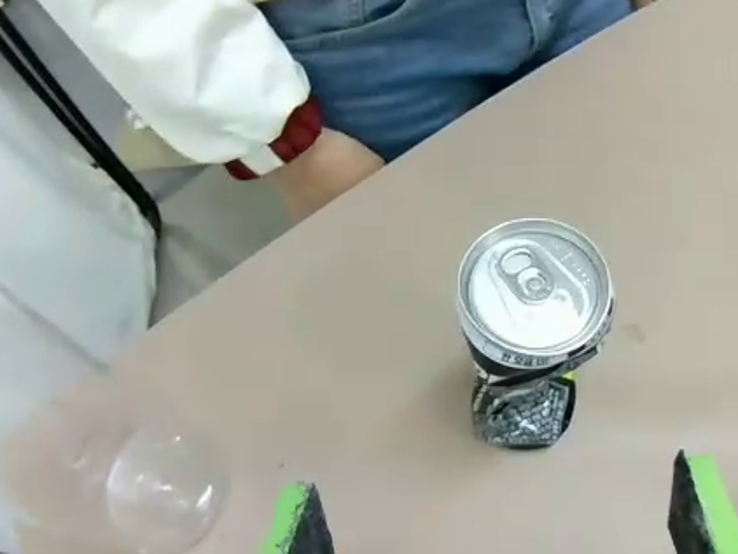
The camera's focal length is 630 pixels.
**please estimate depth for the dark can located at (534, 334)
I need it in cm. Round it.**
21 centimetres.

**Find the depth of the surface at (389, 310). I need it in cm. Round it.**
37 centimetres.

**Would you say the surface at (635, 229) lies more than 70 centimetres from where the camera is? True or false?**
False.

**i need the depth for the surface at (2, 282)
I need it in cm. Round it.**
106 centimetres.

**Judge whether the surface at (284, 551) lies more than 4.8 centimetres away from the camera. True or false?**
True.

**Let me know the depth of the surface at (719, 140). I need it in cm. Round it.**
37 centimetres.

**What depth would a depth sensor at the camera report for the surface at (373, 488) in cm? Round it.**
32 centimetres.

**distance camera the surface at (273, 49)
I need it in cm. Round it.**
42 centimetres.

